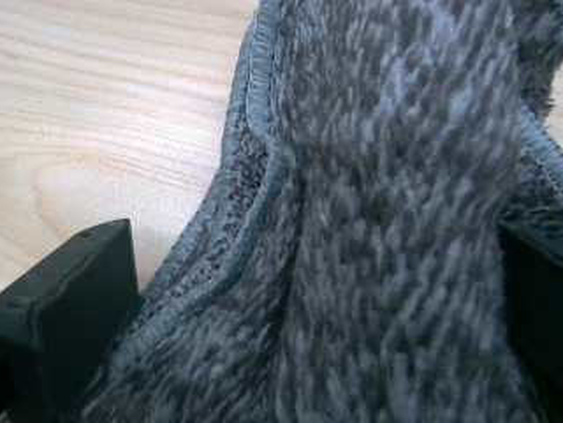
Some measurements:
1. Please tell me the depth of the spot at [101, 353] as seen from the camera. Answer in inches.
~2.8 in
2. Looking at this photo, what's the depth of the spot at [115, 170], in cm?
~11.5 cm
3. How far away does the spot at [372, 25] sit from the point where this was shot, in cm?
~6.2 cm
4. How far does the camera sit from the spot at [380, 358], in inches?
~2.1 in
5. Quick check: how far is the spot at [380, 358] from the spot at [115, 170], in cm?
~9.4 cm
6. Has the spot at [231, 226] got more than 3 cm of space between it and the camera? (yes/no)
Yes
